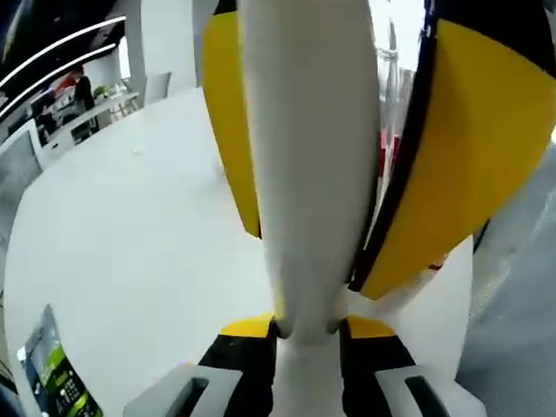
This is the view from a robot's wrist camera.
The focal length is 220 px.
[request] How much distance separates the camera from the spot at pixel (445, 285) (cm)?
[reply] approximately 15.0 centimetres
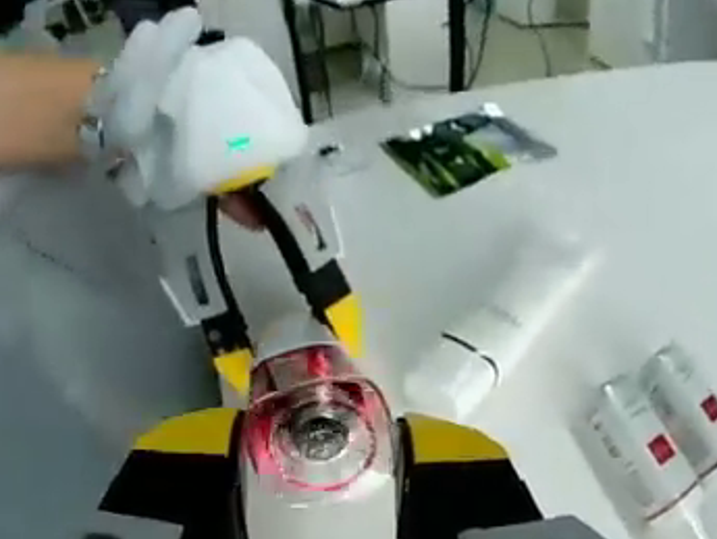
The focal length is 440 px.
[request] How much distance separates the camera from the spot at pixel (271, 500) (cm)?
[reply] approximately 20.8 centimetres
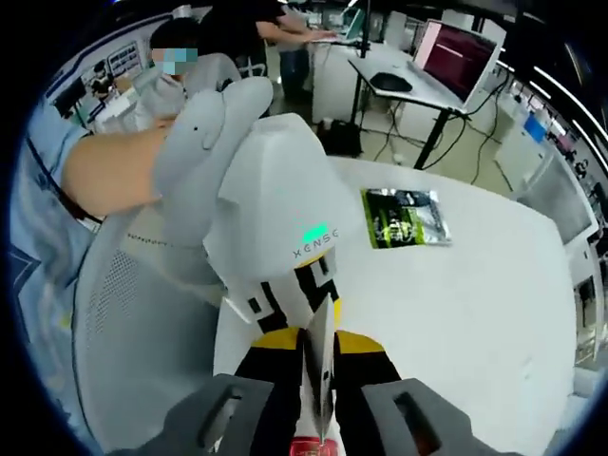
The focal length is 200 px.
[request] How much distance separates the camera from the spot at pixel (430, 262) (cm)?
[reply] approximately 28.1 centimetres
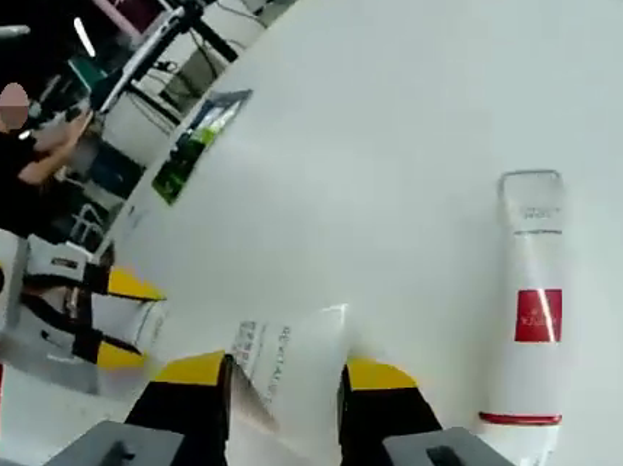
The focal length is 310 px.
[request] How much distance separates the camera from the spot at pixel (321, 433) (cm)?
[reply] approximately 11.3 centimetres
